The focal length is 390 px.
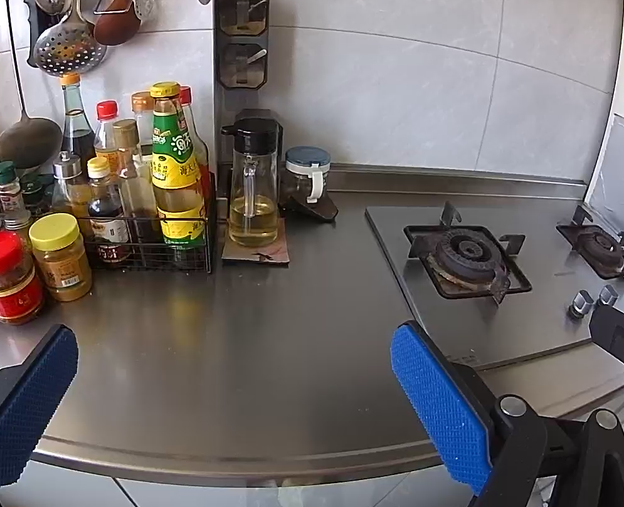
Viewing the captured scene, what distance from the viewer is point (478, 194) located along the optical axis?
86.7 centimetres

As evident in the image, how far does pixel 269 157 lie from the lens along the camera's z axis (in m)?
0.53

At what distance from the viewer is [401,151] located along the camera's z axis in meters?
0.80

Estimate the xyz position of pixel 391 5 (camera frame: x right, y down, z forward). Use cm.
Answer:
(17.1, -45.6, 61.0)

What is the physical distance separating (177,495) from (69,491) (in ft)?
0.68

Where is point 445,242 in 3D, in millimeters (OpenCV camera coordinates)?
(226, -15, 624)

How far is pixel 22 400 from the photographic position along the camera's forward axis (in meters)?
0.07

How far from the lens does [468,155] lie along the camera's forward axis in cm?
83.0

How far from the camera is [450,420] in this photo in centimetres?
8.4

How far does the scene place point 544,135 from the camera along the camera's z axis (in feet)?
2.72

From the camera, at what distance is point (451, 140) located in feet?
2.62

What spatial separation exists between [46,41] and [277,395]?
1.813ft

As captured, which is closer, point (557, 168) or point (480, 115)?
point (480, 115)

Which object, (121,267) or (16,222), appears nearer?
(16,222)

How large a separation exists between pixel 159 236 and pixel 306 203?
0.28 m

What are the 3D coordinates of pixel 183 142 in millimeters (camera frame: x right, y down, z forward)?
(-155, -136, 440)

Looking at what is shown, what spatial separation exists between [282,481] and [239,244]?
0.37m

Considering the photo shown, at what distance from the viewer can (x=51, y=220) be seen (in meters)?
0.42

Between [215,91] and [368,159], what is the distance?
14.47 inches

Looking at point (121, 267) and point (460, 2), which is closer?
point (121, 267)

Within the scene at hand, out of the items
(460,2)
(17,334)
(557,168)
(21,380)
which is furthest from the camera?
(557,168)

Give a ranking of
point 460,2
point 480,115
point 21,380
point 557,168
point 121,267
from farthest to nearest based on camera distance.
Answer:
point 557,168 > point 480,115 > point 460,2 > point 121,267 > point 21,380

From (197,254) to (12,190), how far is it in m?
0.30
